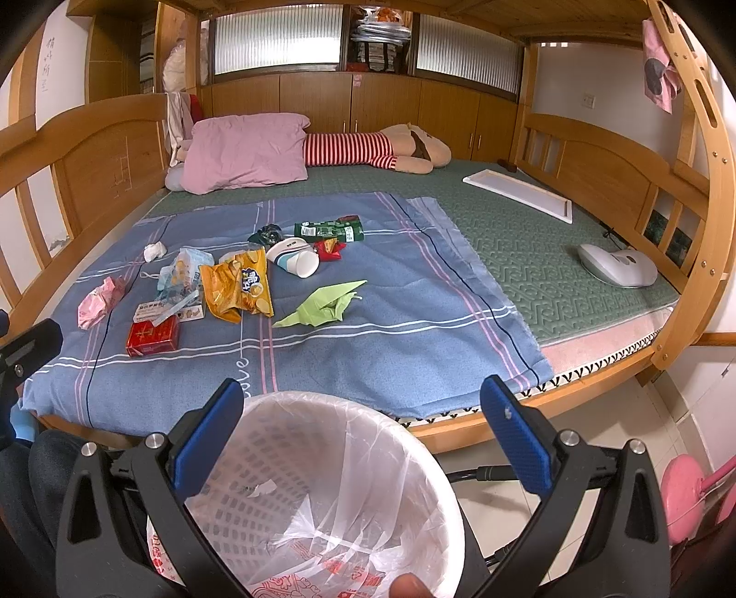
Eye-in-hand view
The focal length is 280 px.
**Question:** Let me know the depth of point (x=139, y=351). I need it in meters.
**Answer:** 0.322 meters.

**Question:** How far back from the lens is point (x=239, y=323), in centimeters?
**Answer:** 39.9 centimeters.

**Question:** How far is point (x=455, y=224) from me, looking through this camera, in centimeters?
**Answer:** 72.0 centimeters.

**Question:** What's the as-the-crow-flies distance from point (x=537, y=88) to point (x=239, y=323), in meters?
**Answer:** 1.976 meters.

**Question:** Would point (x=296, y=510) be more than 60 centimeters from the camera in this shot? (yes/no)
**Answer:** No.

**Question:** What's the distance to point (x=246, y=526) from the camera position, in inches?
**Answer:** 10.3 inches.

